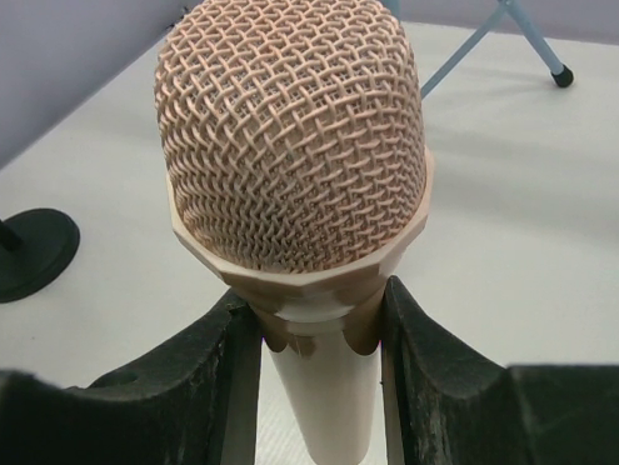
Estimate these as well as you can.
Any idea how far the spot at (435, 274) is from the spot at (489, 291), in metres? Around 0.047 metres.
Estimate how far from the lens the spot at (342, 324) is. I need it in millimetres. Around 114 millimetres.
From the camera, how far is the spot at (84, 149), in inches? Around 25.4 inches.
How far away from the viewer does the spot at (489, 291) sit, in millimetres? Around 395 millimetres.
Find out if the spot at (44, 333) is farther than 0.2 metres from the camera Yes.
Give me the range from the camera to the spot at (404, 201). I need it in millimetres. Around 88 millimetres.
